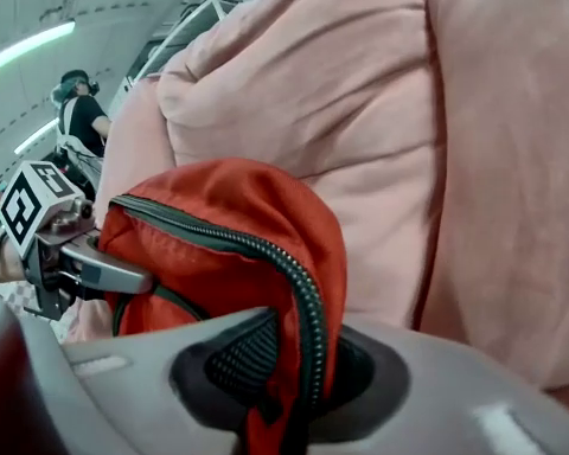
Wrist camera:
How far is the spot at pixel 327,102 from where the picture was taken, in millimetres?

110

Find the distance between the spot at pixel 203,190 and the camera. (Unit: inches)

4.5

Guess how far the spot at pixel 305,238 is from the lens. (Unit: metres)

0.095

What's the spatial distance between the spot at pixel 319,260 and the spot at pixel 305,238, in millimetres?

13

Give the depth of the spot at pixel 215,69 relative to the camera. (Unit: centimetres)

14.0

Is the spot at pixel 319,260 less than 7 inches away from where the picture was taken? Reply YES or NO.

YES

